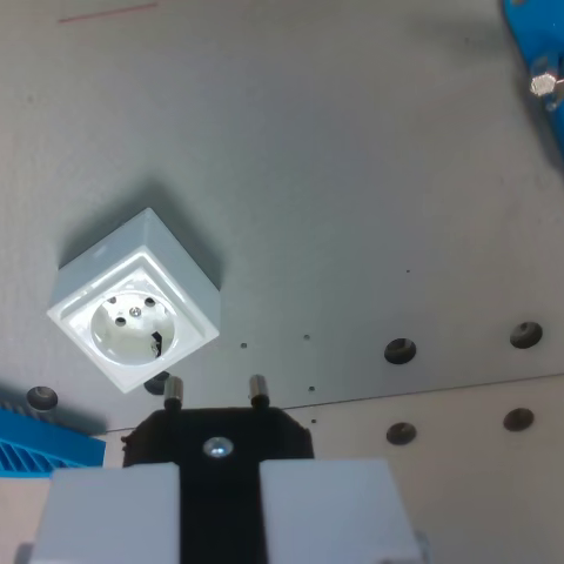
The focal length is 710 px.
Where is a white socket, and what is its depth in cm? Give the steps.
Location: (133, 300)
Endpoints: (94, 246), (175, 362)
Apparent span = sqrt((175 - 94)^2 + (362 - 246)^2) = 141 px
True span: about 7.3 cm
Distance from the camera = focal length * true span / apparent span = 710 * 7.3 / 141 = 36.8 cm
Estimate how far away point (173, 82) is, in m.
0.334
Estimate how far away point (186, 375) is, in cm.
41.6
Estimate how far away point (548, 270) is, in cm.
38.9
